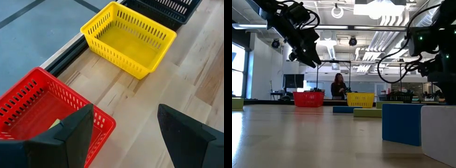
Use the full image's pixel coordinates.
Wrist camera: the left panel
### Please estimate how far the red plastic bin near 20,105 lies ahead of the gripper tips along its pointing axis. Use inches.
4.6in

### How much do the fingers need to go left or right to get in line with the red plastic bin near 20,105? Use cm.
left by 16.1cm

